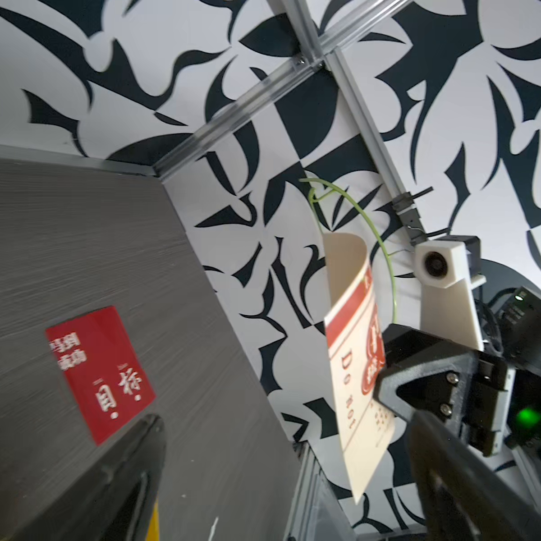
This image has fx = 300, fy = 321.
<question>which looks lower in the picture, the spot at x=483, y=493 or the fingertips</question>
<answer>The spot at x=483, y=493 is lower in the picture.</answer>
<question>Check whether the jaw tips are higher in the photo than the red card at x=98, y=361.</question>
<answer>No.</answer>
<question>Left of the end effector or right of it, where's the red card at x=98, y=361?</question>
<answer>My answer: left.</answer>
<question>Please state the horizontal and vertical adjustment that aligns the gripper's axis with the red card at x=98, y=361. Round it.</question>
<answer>You'd move 0.24 m left and 0.20 m down.</answer>
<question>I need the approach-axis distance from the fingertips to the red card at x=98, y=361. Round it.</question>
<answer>Still 0.23 m.</answer>
